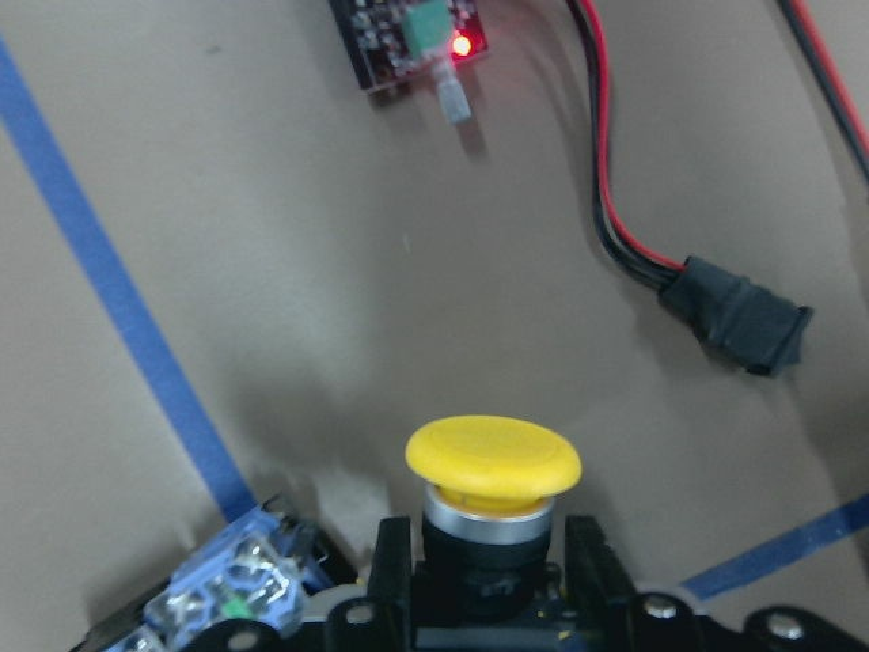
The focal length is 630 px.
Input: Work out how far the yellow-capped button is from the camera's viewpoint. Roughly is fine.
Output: Depth: 14 centimeters.
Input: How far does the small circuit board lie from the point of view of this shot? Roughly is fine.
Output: That's 16 centimeters.
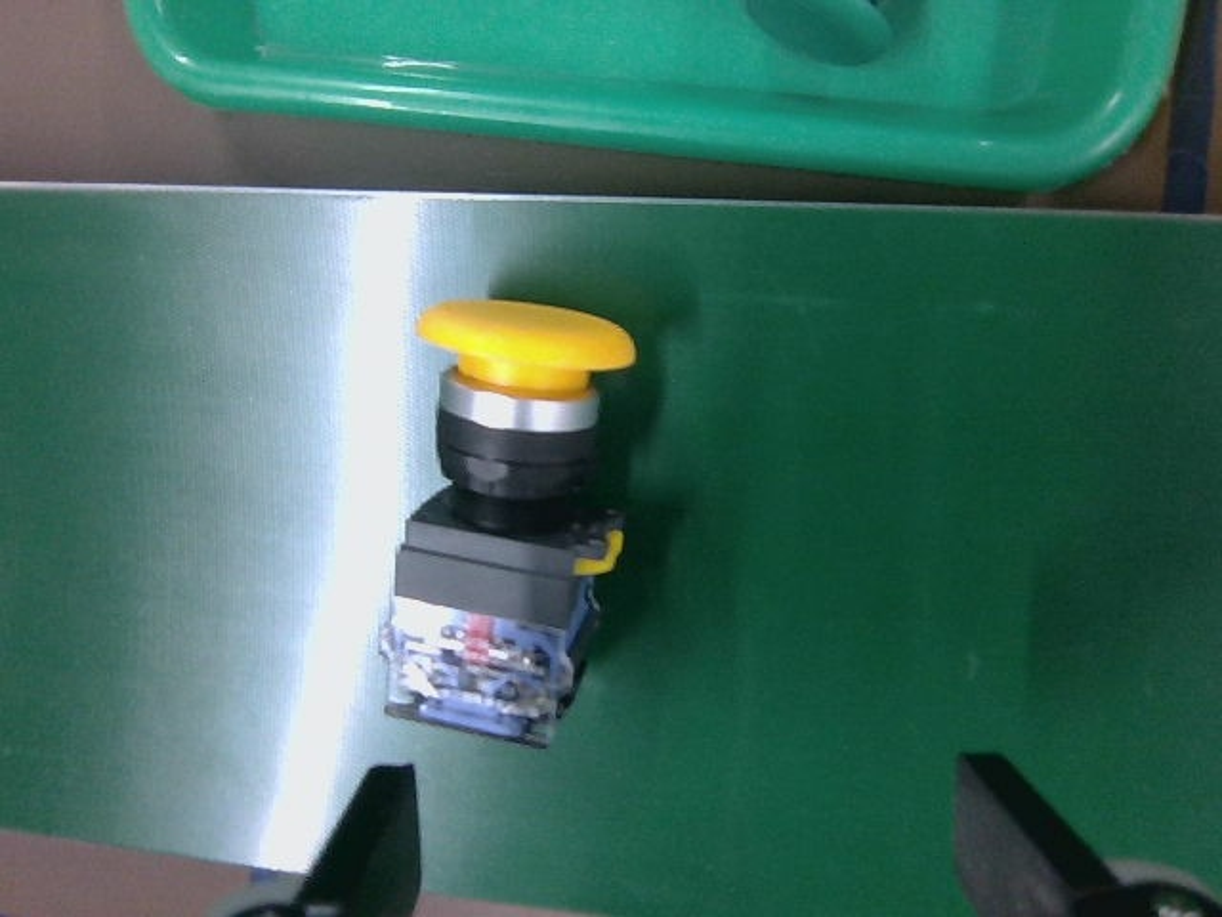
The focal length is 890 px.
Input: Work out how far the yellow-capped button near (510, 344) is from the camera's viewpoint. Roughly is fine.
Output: Depth: 14 centimeters.
